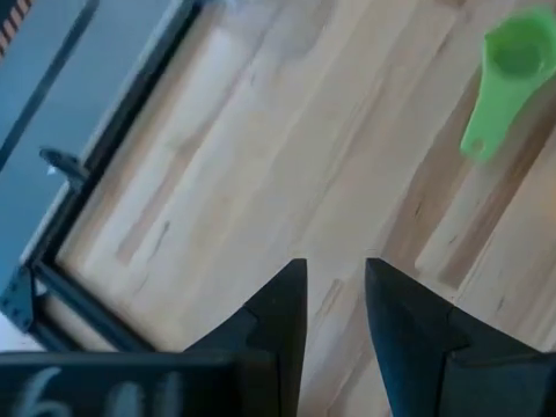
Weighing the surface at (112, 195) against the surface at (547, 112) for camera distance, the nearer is the surface at (547, 112).
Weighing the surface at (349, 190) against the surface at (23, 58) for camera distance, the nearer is the surface at (349, 190).
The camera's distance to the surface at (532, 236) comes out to 317 mm.
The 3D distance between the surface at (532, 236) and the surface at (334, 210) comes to 182 mm.
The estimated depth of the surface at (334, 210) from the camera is 379 mm.
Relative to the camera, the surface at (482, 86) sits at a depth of 321 mm.
